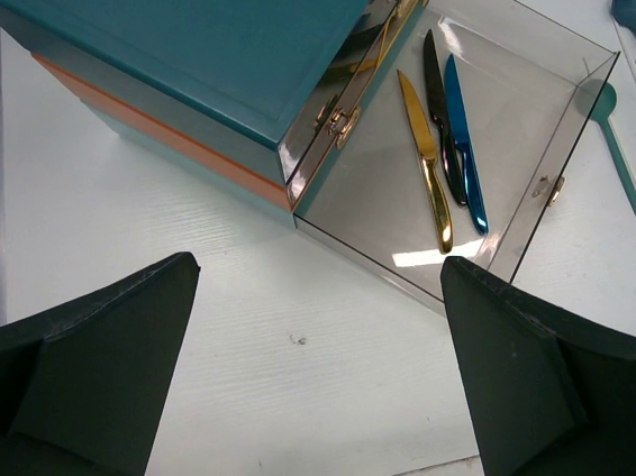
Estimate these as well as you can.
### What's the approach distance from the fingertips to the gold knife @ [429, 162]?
Close to 268 millimeters.

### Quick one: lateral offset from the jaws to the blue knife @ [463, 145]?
I'd say 146 millimeters right.

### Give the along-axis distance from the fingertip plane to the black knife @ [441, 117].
Roughly 316 millimeters.

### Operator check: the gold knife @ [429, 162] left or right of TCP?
Right, that's it.

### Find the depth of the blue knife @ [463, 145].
I'd say 485 millimeters.

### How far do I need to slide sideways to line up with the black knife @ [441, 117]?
Should be 123 millimeters right.

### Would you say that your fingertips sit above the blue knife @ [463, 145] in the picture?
No.

